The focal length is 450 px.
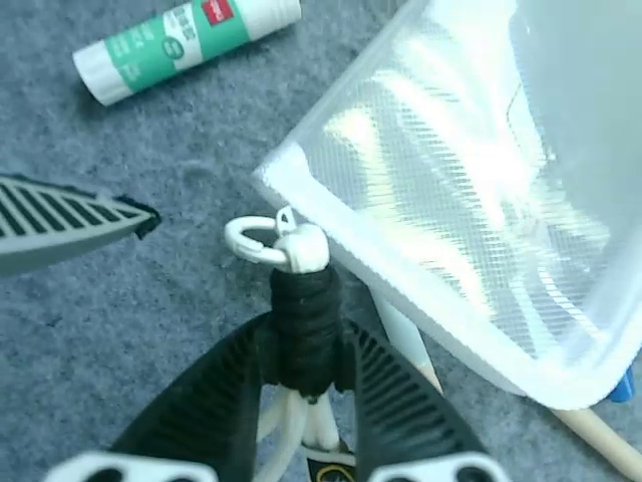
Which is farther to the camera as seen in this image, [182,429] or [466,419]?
[466,419]

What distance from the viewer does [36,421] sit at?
0.568ft

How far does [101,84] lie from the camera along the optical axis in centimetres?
16.0

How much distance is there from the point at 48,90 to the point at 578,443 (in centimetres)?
25.5

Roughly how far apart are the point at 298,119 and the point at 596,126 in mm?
125

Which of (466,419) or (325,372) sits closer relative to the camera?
(325,372)

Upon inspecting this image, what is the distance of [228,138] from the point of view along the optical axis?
0.588 ft

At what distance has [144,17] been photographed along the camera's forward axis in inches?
6.98

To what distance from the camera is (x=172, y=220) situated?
0.178 m

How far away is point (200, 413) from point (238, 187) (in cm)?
10.6

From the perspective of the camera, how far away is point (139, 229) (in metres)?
0.119

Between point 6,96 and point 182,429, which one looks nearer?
point 182,429

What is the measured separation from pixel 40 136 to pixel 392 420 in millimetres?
169

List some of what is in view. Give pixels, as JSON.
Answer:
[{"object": "white ring", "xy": [252, 242]}]

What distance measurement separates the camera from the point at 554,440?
0.187 meters

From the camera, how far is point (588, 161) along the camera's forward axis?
0.190 meters

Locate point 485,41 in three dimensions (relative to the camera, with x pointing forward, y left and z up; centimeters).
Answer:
(18.6, -6.3, 8.2)

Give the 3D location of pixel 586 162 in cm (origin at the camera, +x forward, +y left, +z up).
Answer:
(19.0, -10.6, 3.3)
